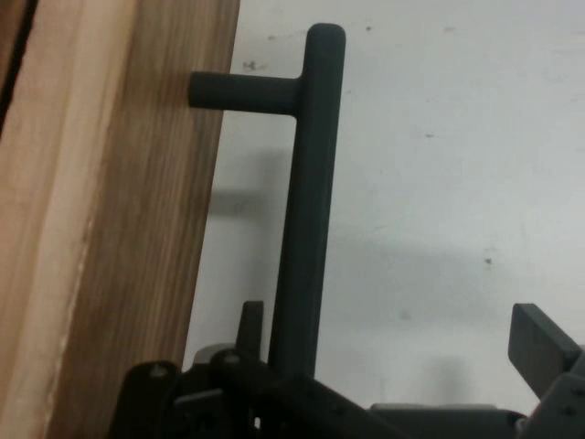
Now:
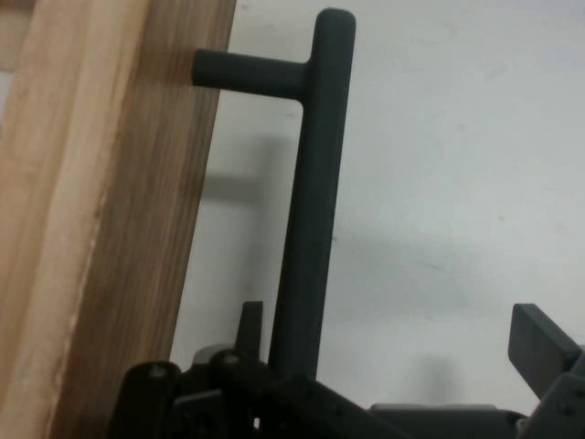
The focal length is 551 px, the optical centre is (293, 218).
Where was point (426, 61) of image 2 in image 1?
[565, 69]
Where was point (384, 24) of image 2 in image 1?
[516, 33]
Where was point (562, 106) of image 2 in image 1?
out of view
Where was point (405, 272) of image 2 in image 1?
[566, 290]
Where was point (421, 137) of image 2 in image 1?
[569, 147]
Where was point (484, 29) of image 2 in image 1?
out of view
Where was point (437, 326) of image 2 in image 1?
out of view
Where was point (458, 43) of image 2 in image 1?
out of view
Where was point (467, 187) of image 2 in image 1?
out of view
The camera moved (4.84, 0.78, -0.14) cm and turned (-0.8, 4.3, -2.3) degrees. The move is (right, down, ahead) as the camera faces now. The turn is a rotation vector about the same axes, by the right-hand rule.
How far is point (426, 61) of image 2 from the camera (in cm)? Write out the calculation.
Same point in image 1: (565, 69)
Lens distortion: small
With the camera's turn undone = (565, 69) rotated by (0.8, -4.3, 2.3) degrees = (522, 76)
Shift in x = 522 − 426 = 96 px
Pixels from centre = 522 − 293 = 229 px
Depth = (focal length × move right − pixels from centre × move ahead) / shift = (551 × 4.84 − 229 × (-0.14)) / 96 = (2666.84 − (-32.06)) / 96 = 2698.9 / 96 = 28.1 cm
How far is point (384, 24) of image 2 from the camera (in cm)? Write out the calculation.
Same point in image 1: (516, 33)
Lens distortion: small
With the camera's turn undone = (516, 33) rotated by (0.8, -4.3, 2.3) degrees = (477, 38)
Shift in x = 477 − 384 = 93 px
Pixels from centre = 477 − 293 = 184 px
Depth = (focal length × move right − pixels from centre × move ahead) / shift = (551 × 4.84 − 184 × (-0.14)) / 93 = (2666.84 − (-25.76)) / 93 = 2692.6 / 93 = 29.0 cm
